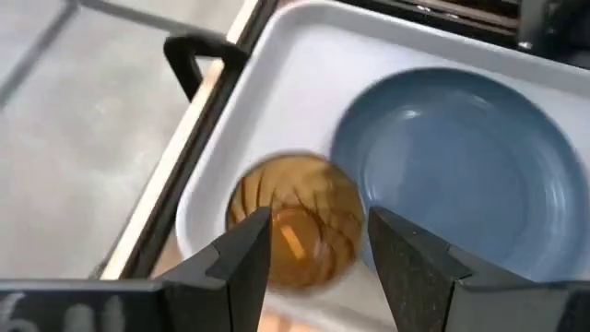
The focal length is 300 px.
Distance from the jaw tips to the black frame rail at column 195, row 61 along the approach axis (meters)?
0.276 m.

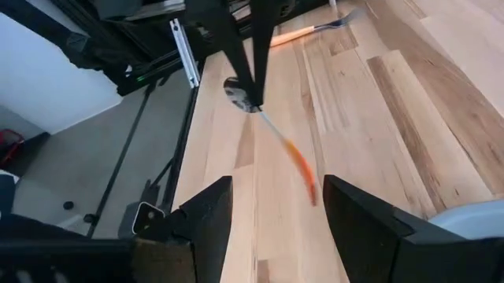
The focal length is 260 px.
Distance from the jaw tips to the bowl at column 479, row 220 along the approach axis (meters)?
0.065 m.

